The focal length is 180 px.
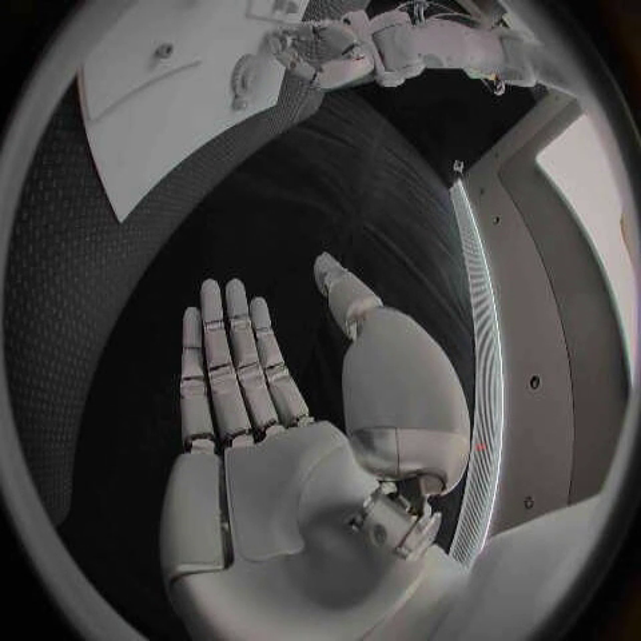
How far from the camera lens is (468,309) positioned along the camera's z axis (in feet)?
5.048

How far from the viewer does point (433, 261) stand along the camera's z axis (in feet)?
4.430

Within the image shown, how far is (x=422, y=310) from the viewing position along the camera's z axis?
109.2cm

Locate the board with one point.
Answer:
[148,80]

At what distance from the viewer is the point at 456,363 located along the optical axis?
46.10 inches

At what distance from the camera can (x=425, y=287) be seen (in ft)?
3.849

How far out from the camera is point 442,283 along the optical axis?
1343 millimetres

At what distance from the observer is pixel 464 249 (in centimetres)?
193.0
